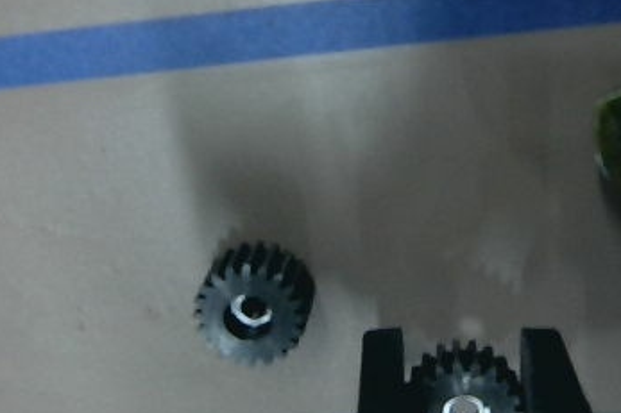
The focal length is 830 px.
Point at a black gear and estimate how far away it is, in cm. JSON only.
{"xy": [255, 299], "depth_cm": 16.0}
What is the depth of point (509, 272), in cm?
16.4
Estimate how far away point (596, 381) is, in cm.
16.9
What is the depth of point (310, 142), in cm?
16.0
